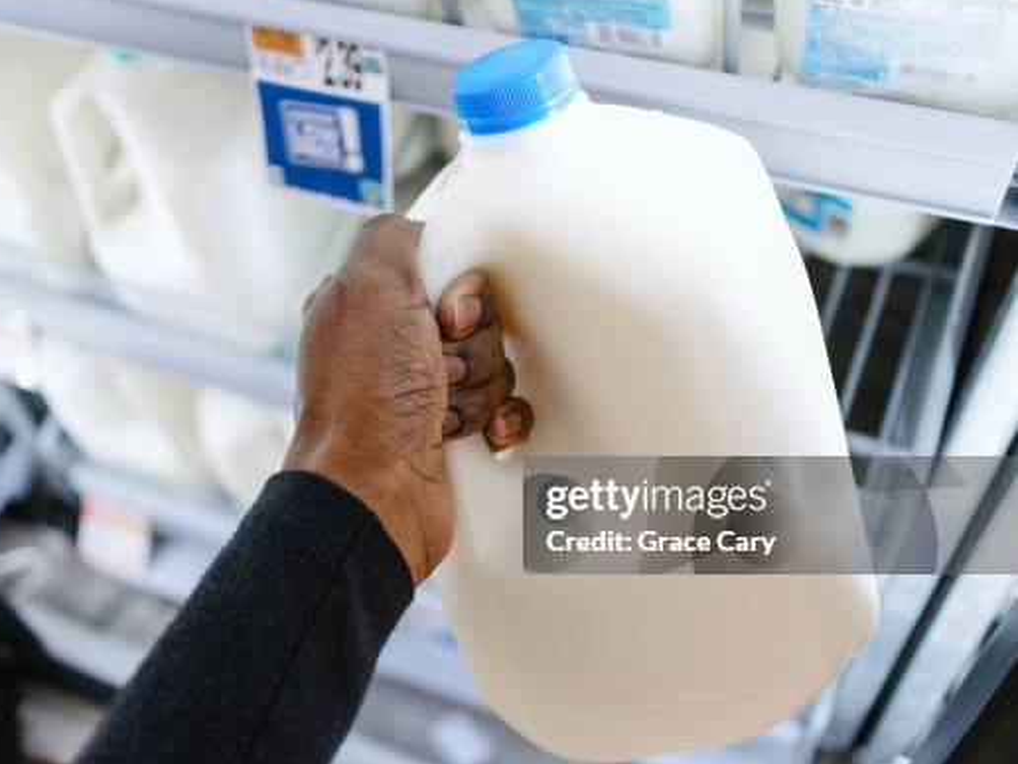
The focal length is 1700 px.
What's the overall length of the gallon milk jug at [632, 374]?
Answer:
25.2 cm
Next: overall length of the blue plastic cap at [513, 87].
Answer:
4.1 cm
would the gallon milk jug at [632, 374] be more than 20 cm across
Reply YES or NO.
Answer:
NO
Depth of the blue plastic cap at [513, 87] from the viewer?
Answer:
57.6 cm
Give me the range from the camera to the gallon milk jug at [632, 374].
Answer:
60.2 cm
